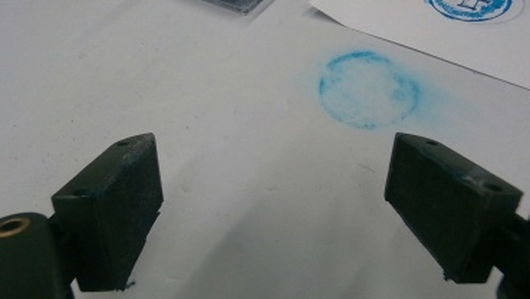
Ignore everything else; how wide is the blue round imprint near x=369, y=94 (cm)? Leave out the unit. 5
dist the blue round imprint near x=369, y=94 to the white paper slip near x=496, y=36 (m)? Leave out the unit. 0.07
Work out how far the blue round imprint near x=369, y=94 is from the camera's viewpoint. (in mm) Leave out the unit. 146
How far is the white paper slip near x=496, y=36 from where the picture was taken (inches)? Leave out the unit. 6
